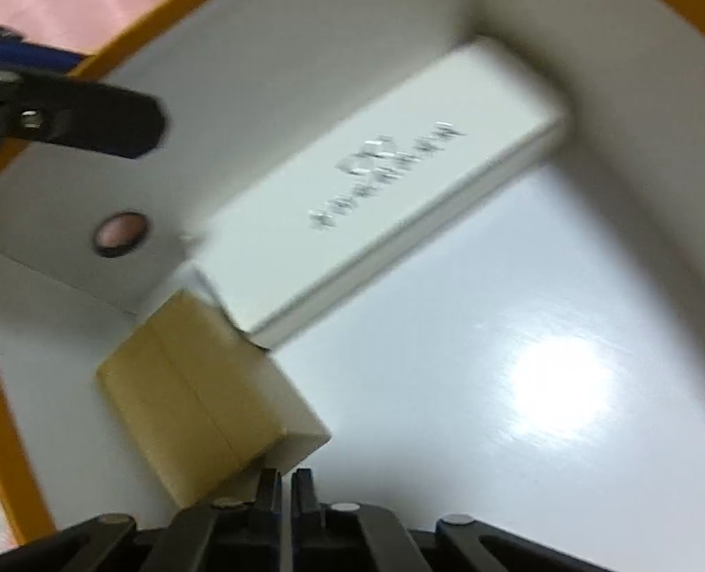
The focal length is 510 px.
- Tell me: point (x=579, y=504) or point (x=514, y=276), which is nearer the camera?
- Point (x=579, y=504).
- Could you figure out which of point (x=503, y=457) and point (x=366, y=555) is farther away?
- Point (x=503, y=457).
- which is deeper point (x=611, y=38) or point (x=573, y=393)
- Point (x=573, y=393).
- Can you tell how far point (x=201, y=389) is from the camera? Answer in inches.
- 6 inches.
